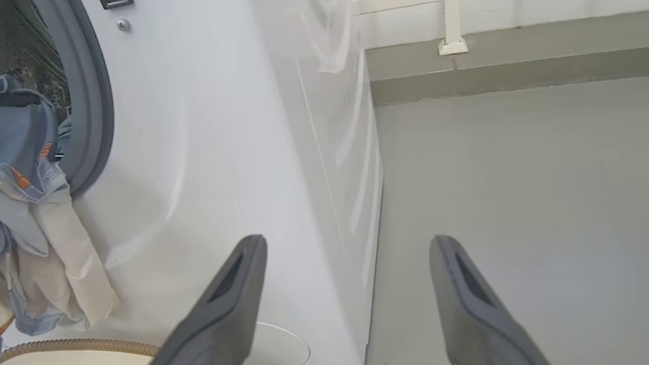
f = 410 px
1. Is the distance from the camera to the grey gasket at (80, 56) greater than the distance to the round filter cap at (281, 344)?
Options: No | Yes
No
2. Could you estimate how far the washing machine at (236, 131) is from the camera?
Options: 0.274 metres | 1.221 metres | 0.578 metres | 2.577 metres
0.274 metres
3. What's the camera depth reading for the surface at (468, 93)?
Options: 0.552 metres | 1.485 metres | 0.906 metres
0.906 metres
